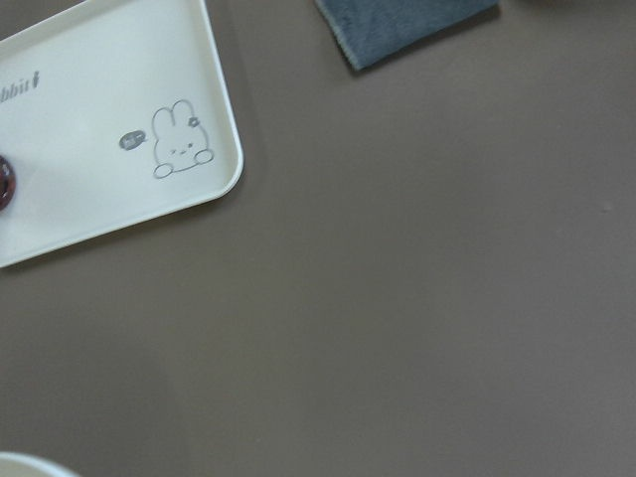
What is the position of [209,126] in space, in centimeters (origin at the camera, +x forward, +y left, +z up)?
(39.6, 9.5, 9.5)

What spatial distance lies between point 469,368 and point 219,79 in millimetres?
308

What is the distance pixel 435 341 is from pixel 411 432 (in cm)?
6.9

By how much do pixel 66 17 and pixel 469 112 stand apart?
0.386 meters

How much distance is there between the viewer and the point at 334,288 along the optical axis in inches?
14.19

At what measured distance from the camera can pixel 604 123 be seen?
0.326 meters

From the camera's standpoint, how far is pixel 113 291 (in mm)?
408

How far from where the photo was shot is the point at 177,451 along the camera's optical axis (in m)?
0.382

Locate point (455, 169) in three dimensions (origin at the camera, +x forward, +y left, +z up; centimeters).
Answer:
(34.6, -10.3, 5.1)

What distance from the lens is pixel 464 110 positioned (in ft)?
1.142

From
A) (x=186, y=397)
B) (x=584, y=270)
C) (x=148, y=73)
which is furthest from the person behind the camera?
(x=148, y=73)

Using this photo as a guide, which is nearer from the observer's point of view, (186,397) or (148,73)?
(186,397)

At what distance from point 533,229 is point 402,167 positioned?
0.104 m

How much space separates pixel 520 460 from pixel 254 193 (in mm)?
279

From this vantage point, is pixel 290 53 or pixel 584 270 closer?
pixel 584 270

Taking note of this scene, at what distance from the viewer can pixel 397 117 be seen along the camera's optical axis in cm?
36.0

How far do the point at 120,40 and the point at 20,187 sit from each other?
0.556 ft

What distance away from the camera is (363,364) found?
1.146 ft

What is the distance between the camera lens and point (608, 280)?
318 millimetres

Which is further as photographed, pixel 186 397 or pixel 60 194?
pixel 60 194

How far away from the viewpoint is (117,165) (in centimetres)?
41.5

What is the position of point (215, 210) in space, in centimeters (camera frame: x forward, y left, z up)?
(39.1, 8.9, 2.3)

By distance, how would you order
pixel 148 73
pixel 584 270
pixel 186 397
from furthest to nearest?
pixel 148 73
pixel 186 397
pixel 584 270
